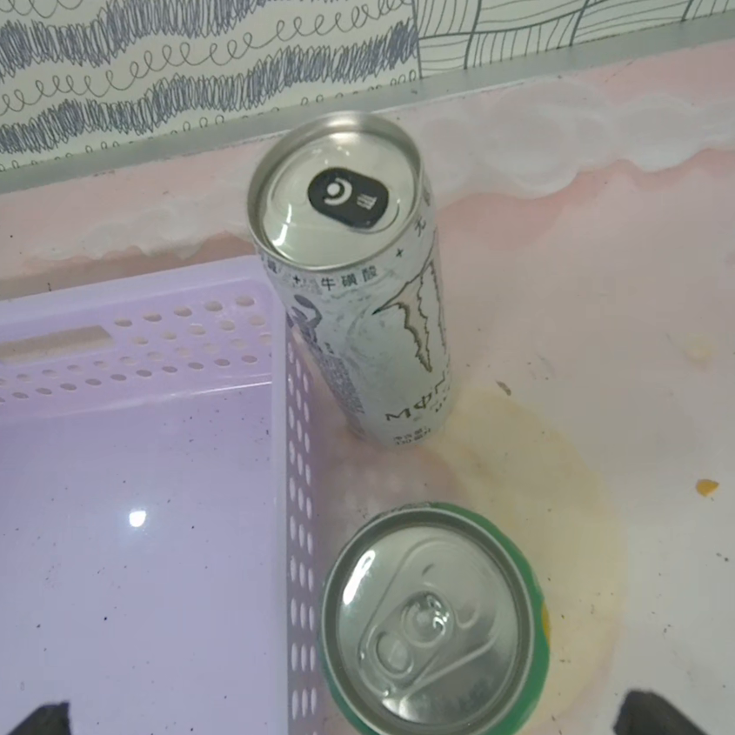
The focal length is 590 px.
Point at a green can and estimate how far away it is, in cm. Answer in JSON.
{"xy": [433, 613], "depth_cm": 15.2}
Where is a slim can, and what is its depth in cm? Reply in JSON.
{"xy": [341, 215], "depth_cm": 16.9}
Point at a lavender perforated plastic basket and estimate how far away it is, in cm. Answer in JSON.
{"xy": [22, 526], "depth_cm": 31.8}
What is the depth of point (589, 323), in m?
0.29
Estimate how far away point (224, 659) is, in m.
0.27
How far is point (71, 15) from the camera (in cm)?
35.8
